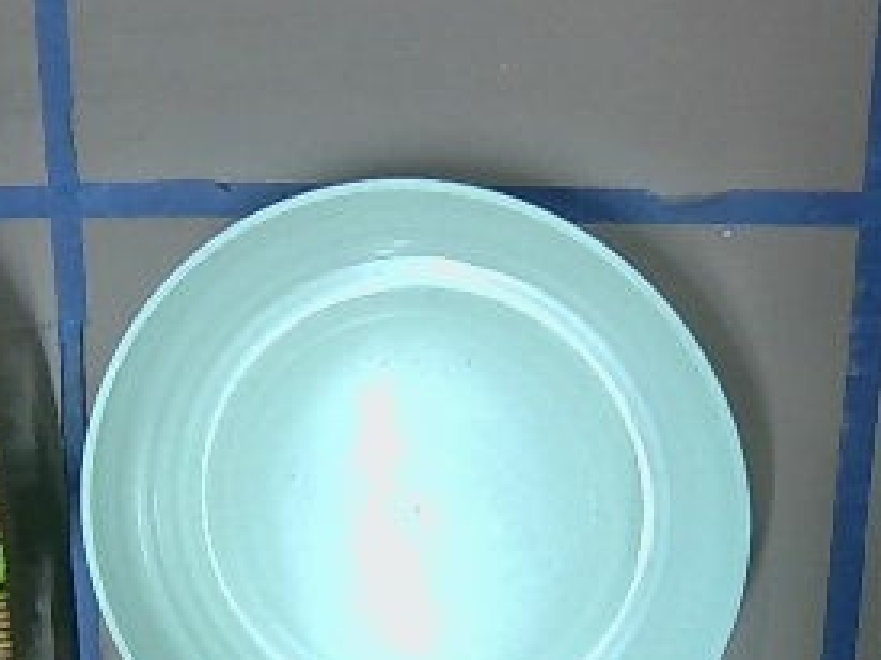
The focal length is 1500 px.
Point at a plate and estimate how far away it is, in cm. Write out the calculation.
Location: (414, 517)
Endpoints: (81, 509), (748, 509)
Apparent size = 748 - 81 = 667 px
Physical size ~ 19.7 cm
Distance = focal length * physical size / apparent size = 1500 * 19.7 / 667 = 44.3 cm
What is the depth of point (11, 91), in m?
0.448
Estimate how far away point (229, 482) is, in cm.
45.8
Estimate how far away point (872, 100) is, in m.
0.409
